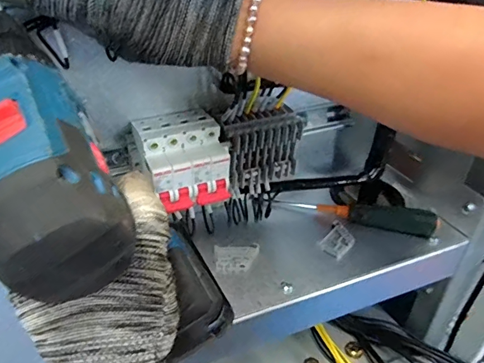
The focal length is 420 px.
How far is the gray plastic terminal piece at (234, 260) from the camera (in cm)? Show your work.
Opposite edges: (213, 254), (259, 252)
True span parallel to the image plane: about 4.5 cm
Span in the image = sqrt((259 - 213)^2 + (254 - 252)^2) = 46 px
Depth = focal length * true span / span in the image = 420 * 4.5 / 46 = 41.1 cm
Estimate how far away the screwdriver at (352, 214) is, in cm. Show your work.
Opposite edges: (275, 201), (434, 234)
True span parallel to the image plane: about 17.9 cm
Span in the image = sqrt((434 - 275)^2 + (234 - 201)^2) = 162 px
Depth = focal length * true span / span in the image = 420 * 17.9 / 162 = 46.4 cm
